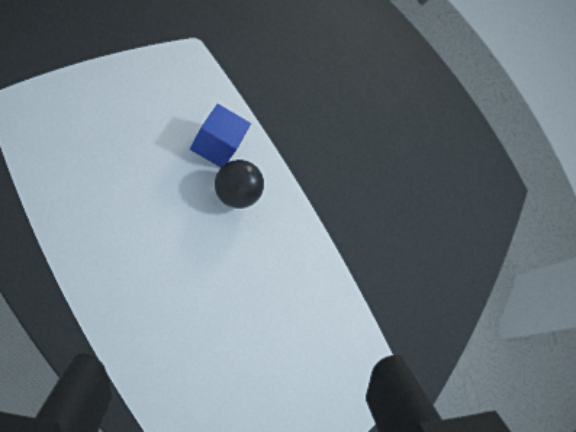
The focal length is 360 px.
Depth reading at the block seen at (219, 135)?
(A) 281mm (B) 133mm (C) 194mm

A

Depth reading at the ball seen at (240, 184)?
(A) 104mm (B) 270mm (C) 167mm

B

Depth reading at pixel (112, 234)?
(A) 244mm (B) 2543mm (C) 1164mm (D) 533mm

A

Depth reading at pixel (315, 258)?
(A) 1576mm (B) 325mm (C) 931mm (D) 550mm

B

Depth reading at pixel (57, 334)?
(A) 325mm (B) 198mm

B

